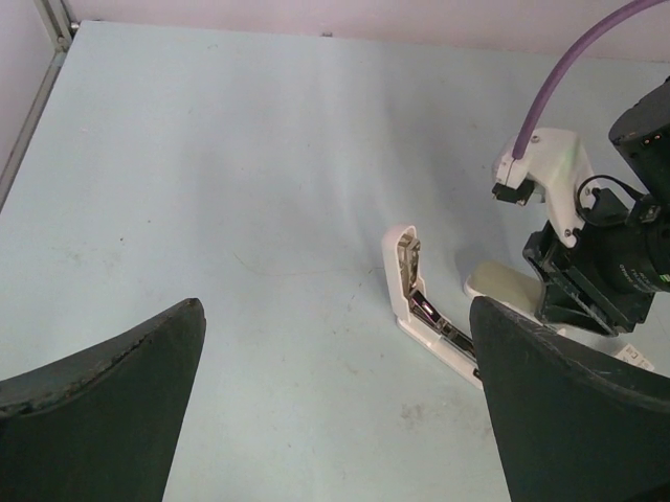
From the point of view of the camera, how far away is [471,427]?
1.258ft

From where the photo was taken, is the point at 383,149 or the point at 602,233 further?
the point at 383,149

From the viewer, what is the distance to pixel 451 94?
2.020 ft

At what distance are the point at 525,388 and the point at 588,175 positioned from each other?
24.9 centimetres

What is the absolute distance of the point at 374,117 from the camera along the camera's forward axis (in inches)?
22.61

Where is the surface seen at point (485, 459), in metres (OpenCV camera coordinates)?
(0.126, 0.175, 0.371)

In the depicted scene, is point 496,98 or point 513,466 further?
point 496,98

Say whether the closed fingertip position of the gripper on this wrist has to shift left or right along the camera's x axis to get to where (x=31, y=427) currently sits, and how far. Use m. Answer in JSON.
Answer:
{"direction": "left", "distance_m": 0.045}

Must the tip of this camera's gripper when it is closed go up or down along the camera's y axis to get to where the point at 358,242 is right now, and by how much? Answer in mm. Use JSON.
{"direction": "up", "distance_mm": 27}

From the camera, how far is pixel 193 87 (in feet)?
1.873

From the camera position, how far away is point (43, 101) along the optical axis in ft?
1.962

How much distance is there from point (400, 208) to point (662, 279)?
27.3 centimetres

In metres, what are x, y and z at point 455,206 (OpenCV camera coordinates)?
(0.138, -0.051, 0.511)

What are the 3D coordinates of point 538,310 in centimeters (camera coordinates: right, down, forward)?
(18.0, 5.2, 39.3)

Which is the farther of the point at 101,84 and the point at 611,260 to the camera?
the point at 101,84

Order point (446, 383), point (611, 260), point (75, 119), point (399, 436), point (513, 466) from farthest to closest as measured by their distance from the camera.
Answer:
point (75, 119) > point (446, 383) > point (399, 436) > point (611, 260) > point (513, 466)

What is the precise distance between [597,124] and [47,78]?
757mm

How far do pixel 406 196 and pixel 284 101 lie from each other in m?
0.203

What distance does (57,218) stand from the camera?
17.77 inches

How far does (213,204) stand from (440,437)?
1.041 feet

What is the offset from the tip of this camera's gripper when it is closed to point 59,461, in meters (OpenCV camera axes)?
(-0.045, 0.016, -0.077)

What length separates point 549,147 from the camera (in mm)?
291

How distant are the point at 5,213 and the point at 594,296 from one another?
20.87 inches

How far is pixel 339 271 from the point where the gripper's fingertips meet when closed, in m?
0.302

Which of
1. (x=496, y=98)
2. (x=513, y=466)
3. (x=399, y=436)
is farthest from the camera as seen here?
(x=496, y=98)

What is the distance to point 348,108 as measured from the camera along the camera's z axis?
57.9 centimetres

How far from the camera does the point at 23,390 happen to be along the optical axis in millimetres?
75
